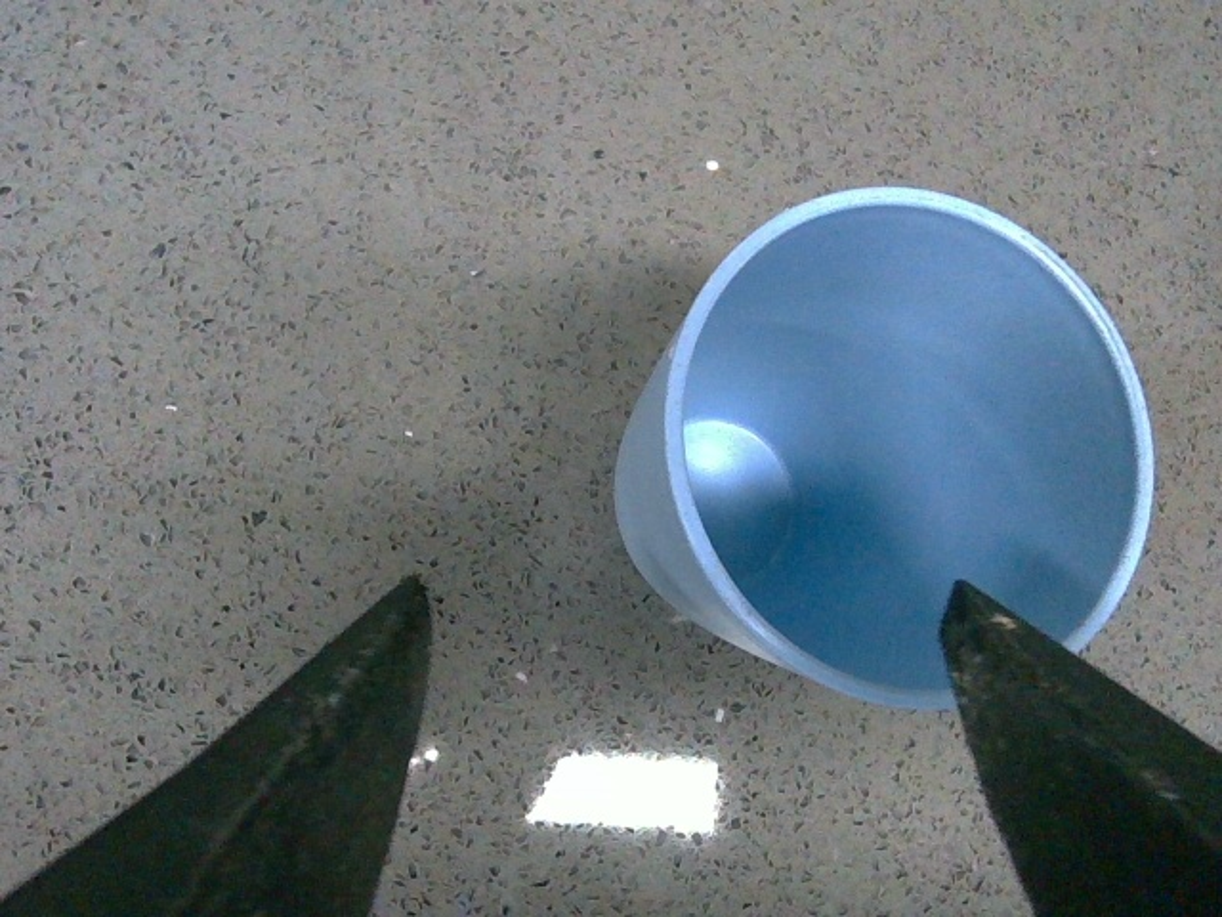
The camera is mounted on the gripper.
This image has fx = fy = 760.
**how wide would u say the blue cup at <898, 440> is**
The blue cup at <898, 440>: about 7.7 cm.

